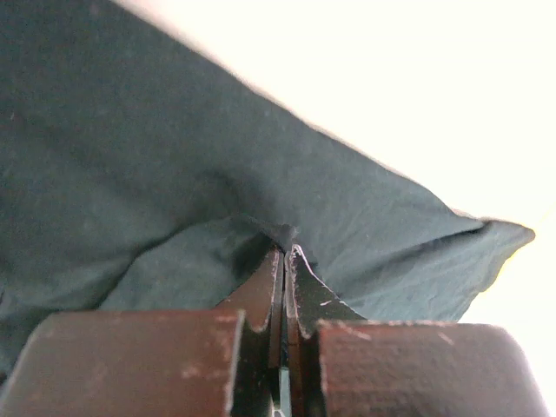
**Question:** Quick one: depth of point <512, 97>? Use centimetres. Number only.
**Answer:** 28

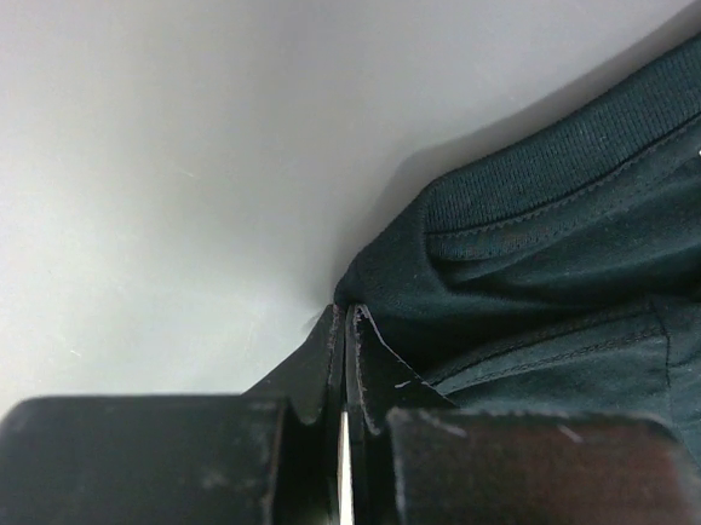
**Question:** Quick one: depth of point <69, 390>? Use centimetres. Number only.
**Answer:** 18

